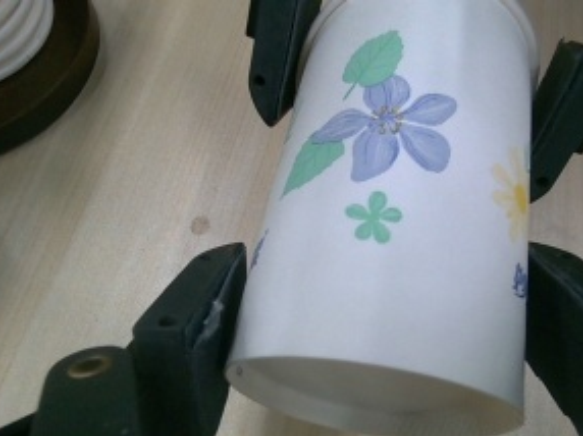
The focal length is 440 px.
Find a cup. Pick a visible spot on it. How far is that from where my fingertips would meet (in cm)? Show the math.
Where the fingertips would meet: pixel (376, 274), depth ~ 11.4 cm
Cup: pixel (378, 349), depth ~ 5.7 cm
Ahead = object depth - fingertip depth = 5.7 - 11.4 = -5.7 cm
Right of the fingertips ~ -0.5 cm
Down from the fingertips ~ 0.6 cm
Total distance = sqrt(ahead**2 + right**2 + down**2) = sqrt((-5.7)**2 + (-0.5)**2 + 0.6**2) = 5.8 cm
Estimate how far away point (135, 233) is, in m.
0.147
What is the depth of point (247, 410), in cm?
13.1
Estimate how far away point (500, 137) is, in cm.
7.4
